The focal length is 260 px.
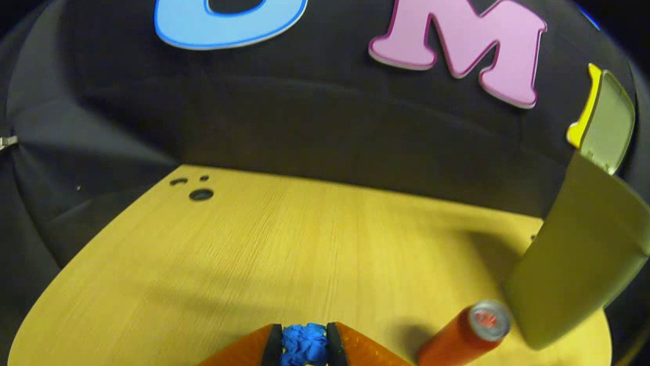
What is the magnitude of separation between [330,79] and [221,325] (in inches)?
17.92

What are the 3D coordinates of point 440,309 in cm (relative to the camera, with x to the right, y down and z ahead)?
(17.5, 20.0, 29.4)

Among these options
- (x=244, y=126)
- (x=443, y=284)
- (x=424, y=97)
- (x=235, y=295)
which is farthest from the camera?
(x=244, y=126)

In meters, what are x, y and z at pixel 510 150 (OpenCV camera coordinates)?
(0.417, -0.102, 0.447)

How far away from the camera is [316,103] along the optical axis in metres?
0.44

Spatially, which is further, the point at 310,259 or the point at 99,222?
the point at 99,222

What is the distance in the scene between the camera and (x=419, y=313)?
28.7cm

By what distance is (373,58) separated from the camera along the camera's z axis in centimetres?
38.2

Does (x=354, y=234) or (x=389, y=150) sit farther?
(x=389, y=150)

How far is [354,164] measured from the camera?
526 mm

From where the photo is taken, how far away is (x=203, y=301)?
0.26 meters

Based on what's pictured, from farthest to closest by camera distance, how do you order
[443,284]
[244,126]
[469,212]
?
[469,212], [244,126], [443,284]

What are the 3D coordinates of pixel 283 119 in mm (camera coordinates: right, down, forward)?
(-76, -141, 467)

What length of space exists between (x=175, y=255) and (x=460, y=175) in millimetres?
595

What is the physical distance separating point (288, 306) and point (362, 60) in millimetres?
446

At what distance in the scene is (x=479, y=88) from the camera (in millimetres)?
384

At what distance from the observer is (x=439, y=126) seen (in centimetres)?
44.8

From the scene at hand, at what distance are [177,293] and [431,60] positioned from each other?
22.61 inches

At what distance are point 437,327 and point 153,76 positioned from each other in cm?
70.5

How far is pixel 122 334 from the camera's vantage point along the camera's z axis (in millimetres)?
171

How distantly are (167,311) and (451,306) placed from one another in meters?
0.40

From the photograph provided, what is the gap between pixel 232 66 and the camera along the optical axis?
39.3 centimetres

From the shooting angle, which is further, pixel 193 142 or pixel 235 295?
pixel 193 142
